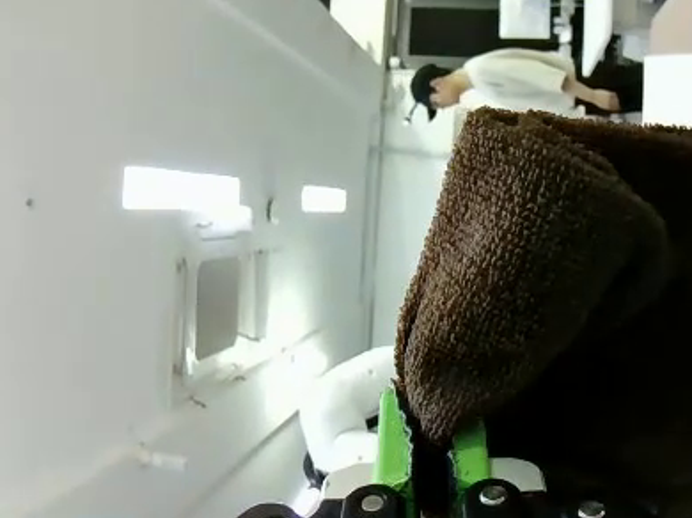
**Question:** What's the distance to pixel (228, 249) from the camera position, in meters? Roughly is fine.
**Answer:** 3.42 m

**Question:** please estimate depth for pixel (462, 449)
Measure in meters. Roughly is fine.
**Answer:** 0.12 m

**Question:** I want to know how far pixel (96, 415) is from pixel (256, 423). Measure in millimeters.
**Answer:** 1575 mm

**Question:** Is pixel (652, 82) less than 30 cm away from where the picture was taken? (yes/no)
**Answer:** no

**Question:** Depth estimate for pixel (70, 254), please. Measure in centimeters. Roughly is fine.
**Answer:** 220 cm

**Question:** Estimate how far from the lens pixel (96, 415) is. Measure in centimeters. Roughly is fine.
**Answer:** 235 cm

